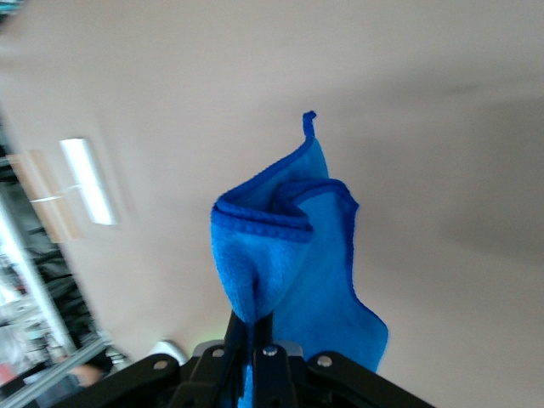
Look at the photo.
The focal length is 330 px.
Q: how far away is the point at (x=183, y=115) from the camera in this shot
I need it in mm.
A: Around 558 mm.
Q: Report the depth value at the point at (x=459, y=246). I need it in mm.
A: Around 389 mm.
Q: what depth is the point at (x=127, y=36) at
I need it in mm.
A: Around 568 mm.
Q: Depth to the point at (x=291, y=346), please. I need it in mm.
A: Around 128 mm.
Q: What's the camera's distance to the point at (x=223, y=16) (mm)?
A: Around 449 mm.
